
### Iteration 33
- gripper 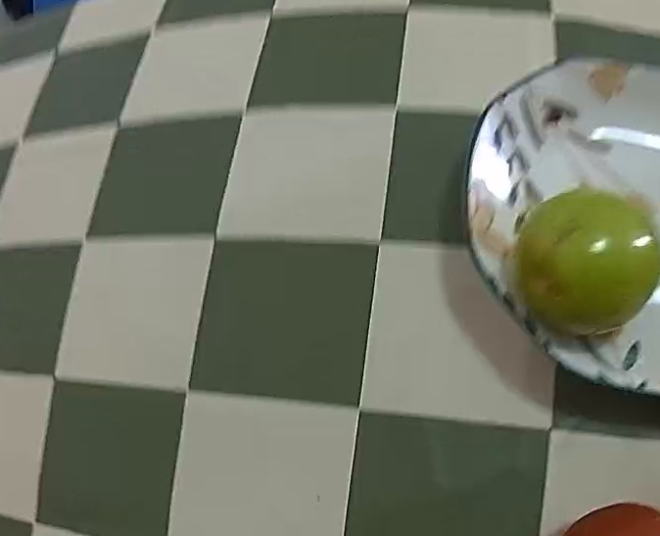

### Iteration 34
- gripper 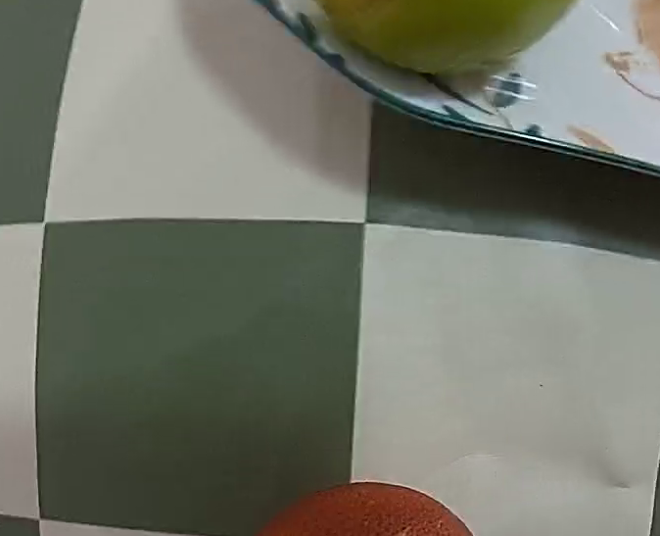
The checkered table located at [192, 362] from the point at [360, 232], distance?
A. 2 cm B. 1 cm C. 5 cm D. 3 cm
C
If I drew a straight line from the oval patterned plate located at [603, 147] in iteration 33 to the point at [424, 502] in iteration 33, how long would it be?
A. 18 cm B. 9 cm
A
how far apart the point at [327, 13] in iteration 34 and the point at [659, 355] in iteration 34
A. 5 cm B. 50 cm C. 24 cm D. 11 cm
D
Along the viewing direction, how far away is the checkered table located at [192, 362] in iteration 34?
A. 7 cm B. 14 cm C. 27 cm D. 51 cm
B
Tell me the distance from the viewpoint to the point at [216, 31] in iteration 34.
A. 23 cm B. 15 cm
B
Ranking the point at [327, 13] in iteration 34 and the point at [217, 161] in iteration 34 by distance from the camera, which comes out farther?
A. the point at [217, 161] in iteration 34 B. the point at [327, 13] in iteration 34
A
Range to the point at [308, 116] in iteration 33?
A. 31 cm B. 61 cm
A
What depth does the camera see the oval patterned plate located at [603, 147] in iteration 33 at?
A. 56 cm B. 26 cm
B
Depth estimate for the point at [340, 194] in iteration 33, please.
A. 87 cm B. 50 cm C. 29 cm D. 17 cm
C
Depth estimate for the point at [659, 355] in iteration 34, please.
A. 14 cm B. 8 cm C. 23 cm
A
